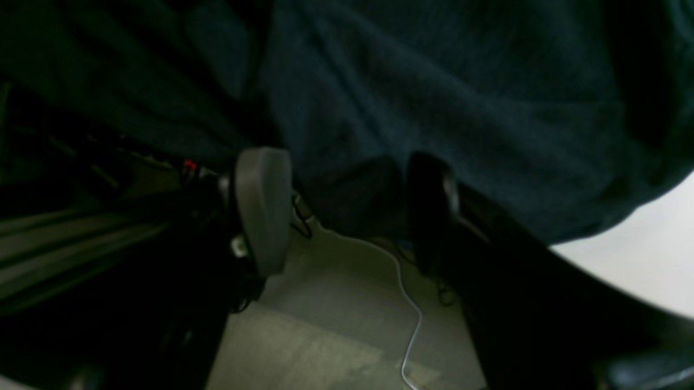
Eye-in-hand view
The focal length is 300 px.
point column 408, row 314 distance from lens (cm) = 96.8
point column 386, row 143 depth (from camera) (cm) = 11.4
3D distance between point column 456, row 103 and point column 408, row 314 (cm) = 95.7
estimated depth of point column 520, row 186 (cm) = 13.3
farther item, point column 456, row 103 vs point column 293, row 290 = point column 293, row 290
camera-to-point column 347, row 63 distance (cm) = 11.2
measured distance point column 353, row 128 to point column 386, row 143 (cm) = 1.4
depth to point column 353, row 128 (cm) = 11.1
